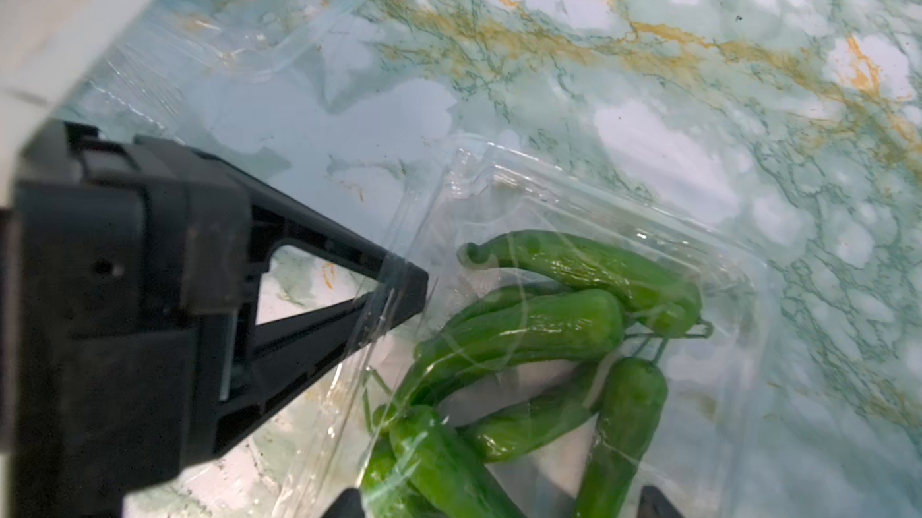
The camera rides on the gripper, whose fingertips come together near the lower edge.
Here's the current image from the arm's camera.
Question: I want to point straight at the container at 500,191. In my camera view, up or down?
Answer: up

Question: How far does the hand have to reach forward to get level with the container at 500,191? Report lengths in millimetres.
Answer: 154 millimetres

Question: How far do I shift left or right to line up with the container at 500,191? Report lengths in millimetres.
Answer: 6 millimetres to the right

